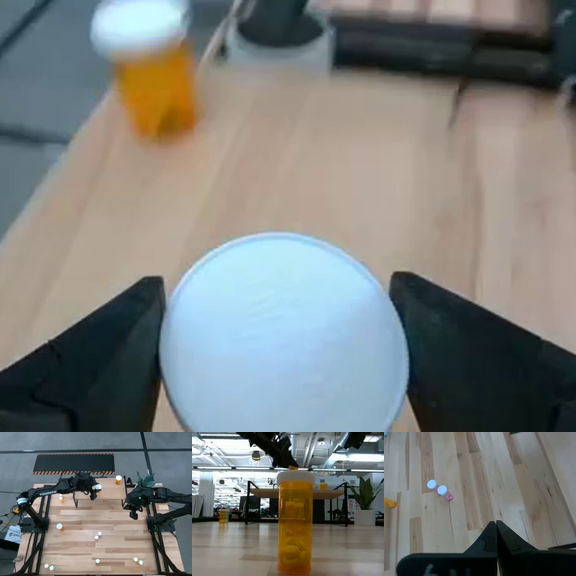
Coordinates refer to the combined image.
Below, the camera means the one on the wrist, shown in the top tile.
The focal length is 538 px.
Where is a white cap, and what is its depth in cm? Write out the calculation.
Location: (282, 351)
Edge pixels: (161, 358), (408, 358)
Apparent size = 408 - 161 = 247 px
Actual size ≈ 4.4 cm
Depth = focal length * actual size / apparent size = 538 * 4.4 / 247 = 9.6 cm
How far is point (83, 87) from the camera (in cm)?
193.6
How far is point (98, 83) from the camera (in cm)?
194.4
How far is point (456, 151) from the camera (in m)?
0.461
